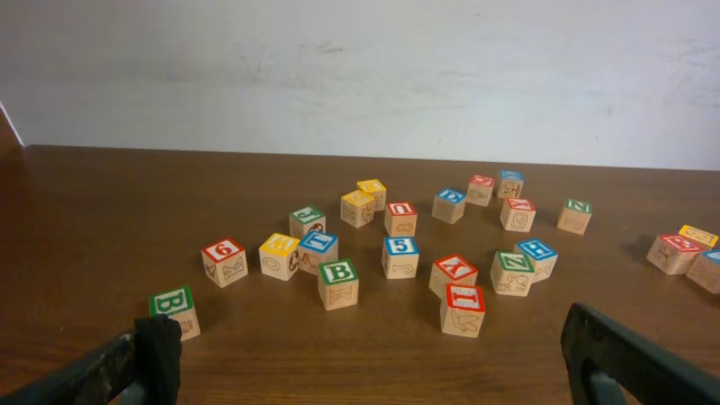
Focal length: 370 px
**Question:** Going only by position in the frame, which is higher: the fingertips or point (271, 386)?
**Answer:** the fingertips

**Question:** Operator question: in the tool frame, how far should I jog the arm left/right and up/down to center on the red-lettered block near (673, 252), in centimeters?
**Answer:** right: 33.2, down: 14.3

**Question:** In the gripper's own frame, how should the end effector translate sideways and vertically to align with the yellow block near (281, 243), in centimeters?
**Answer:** left: 7.8, down: 12.2

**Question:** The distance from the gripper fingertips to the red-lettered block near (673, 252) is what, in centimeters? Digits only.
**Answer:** 44.0

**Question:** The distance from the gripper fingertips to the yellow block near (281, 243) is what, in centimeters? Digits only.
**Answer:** 27.7

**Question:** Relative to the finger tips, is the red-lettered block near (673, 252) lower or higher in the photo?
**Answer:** higher

